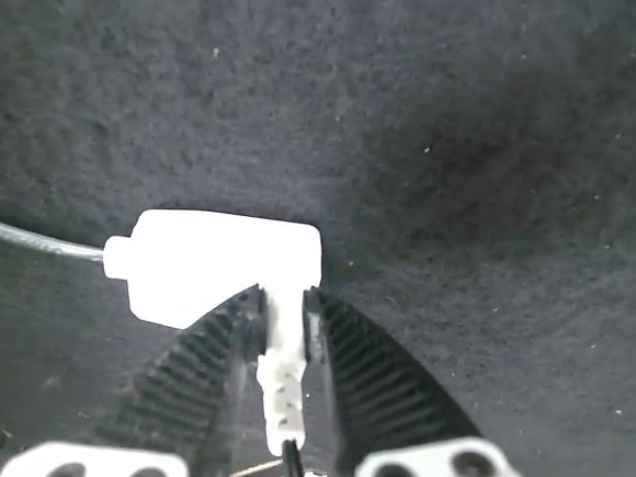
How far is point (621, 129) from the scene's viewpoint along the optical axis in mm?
114

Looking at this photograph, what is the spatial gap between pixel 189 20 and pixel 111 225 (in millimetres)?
63

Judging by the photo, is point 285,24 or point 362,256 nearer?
point 285,24

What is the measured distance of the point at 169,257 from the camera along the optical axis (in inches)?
5.35

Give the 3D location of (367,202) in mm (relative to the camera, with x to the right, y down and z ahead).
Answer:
(13, -9, 129)

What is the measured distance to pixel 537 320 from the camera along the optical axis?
158 millimetres

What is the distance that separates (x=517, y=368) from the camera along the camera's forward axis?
0.175 m

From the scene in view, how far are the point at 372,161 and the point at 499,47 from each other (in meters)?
0.037

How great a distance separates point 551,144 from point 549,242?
3.2 cm

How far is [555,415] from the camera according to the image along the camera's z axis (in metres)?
0.194

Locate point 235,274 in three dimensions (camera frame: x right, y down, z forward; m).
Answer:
(-0.023, 0.010, 0.137)

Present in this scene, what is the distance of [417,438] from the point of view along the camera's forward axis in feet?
0.272

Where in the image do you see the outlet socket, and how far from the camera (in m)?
[215,259], 0.135 m

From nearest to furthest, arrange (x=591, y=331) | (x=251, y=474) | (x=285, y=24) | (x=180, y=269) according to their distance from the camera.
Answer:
1. (x=285, y=24)
2. (x=180, y=269)
3. (x=591, y=331)
4. (x=251, y=474)

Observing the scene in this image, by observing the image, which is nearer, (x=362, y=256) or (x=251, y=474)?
(x=362, y=256)

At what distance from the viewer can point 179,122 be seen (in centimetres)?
11.6

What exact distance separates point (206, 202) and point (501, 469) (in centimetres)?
9.1

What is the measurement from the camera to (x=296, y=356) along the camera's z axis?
5.06 inches
